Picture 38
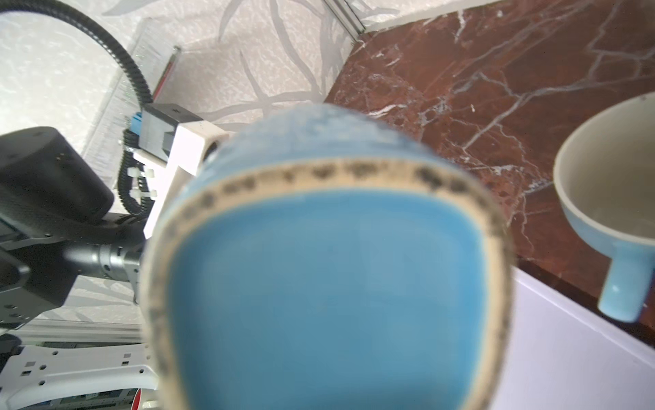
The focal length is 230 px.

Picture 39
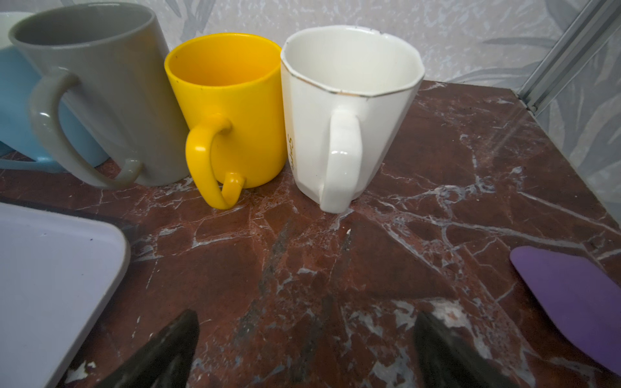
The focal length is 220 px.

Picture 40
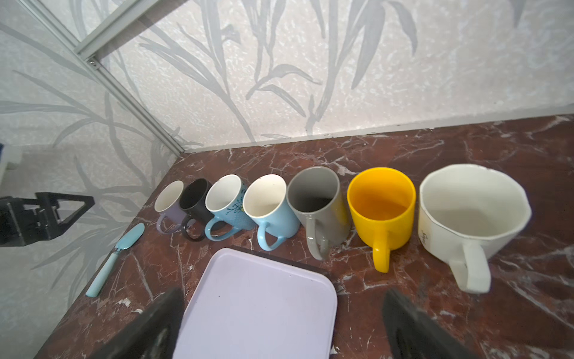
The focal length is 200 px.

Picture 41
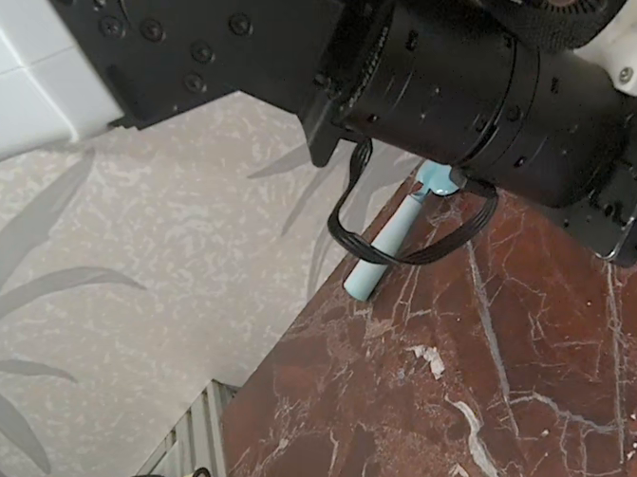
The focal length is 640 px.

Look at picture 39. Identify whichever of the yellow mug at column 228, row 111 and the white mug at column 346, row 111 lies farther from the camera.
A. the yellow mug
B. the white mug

A

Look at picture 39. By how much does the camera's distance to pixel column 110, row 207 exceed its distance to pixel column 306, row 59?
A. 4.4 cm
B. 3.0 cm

A

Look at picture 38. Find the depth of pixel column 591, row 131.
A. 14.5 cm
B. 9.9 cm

A

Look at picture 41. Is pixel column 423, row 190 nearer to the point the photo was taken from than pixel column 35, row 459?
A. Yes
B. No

A

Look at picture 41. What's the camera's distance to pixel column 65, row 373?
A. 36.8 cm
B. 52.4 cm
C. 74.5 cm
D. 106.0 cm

C

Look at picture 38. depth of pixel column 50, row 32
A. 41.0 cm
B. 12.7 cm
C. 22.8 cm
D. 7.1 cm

A

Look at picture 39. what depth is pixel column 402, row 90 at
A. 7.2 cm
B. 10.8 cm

B

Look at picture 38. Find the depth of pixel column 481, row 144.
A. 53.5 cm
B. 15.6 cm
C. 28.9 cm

C

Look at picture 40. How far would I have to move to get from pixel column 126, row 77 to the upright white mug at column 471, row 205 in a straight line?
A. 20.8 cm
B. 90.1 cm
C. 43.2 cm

B

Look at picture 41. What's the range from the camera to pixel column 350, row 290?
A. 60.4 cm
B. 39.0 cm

A

